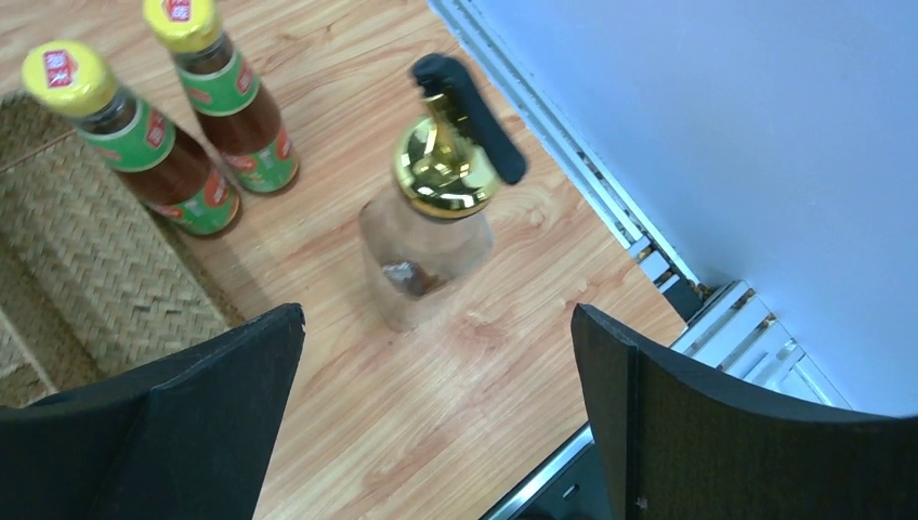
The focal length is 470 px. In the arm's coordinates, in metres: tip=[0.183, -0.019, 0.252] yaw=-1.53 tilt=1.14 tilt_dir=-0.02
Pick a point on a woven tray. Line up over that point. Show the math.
Woven tray: at (113, 300)
Going straight down, the gripper lands at: (413, 360)
Error right in the image: about -0.232 m
Error up in the image: about 0.043 m
Image right, in the arm's axes = (cos(yaw), sin(yaw)) = (cos(-1.53), sin(-1.53)) = (0.041, -0.999)
Image up, in the arm's axes = (-sin(yaw), cos(yaw)) = (0.999, 0.041)
Move = error right * image right + error up * image up = -0.232 * (0.041, -0.999) + 0.043 * (0.999, 0.041) = (0.033, 0.234) m
Goal = tip + move = (0.183, -0.019) + (0.033, 0.234) = (0.216, 0.215) m
Length of the move = sqrt(0.033^2 + 0.234^2) = 0.236 m
Lined up already (within 0.02 m)? 0.236 >= 0.02, so no
